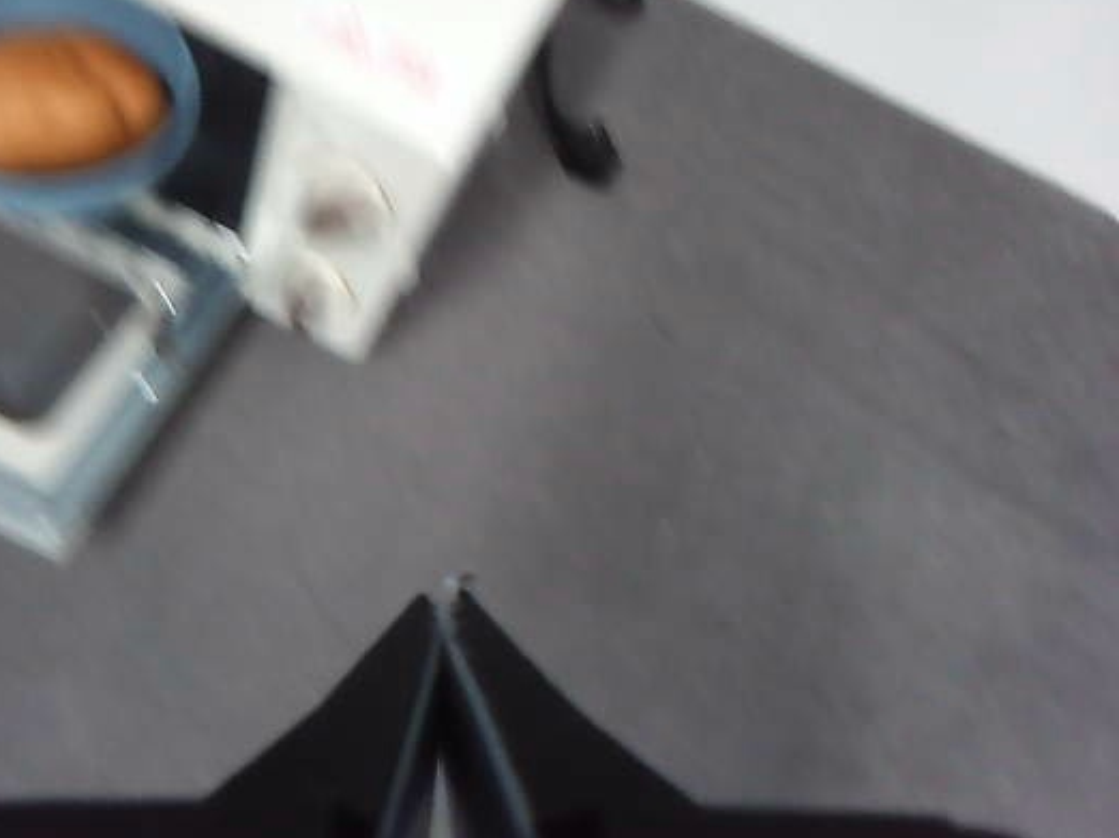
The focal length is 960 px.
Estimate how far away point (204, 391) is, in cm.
49.5
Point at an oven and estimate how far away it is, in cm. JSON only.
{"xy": [369, 46], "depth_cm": 34.4}
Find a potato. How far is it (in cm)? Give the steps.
Location: (41, 101)
Endpoints: (38, 33), (49, 172)
Apparent span = √((49 - 38)² + (172 - 33)²) = 139 px
Actual span ≈ 5.4 cm
Depth = focal length · actual span / apparent span = 960 · 5.4 / 139 = 37.3 cm
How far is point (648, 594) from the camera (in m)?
0.529
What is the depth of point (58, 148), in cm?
37.6
